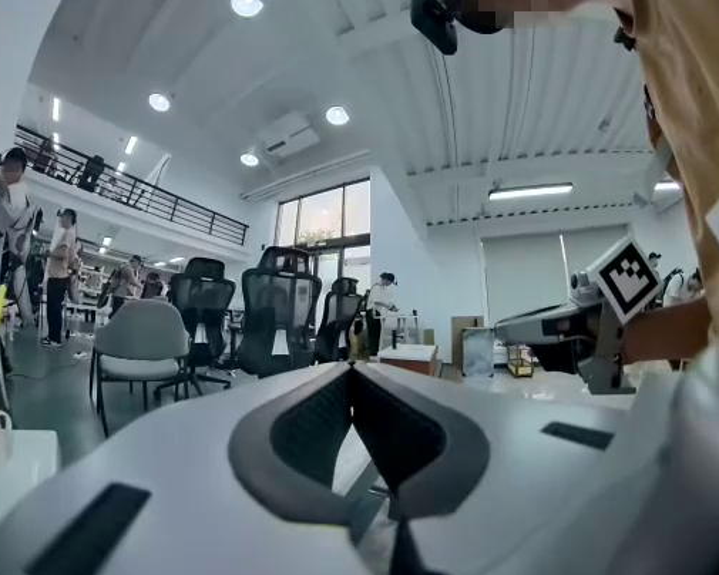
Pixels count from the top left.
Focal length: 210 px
Do you think the spot at pixel [417, 100] or the spot at pixel [449, 229] is closer to the camera? The spot at pixel [417, 100].
Estimate how far from the lens the spot at pixel [285, 103] is. 11.7 feet.
distance from the spot at pixel [390, 238] to the spot at pixel [417, 100]? 10.3 feet.
Could you tell me how far apart the spot at pixel [276, 254] and the spot at pixel [343, 299] really are? 2.8 feet.
Find the depth of the spot at pixel [390, 238]. 14.8 feet.
How far back from the lens is the spot at pixel [276, 254]? 4.1 feet.
Estimate the distance between the camera and the spot at pixel [400, 130]. 5.9 feet.
Estimate depth: the spot at pixel [343, 299]. 6.4 feet.
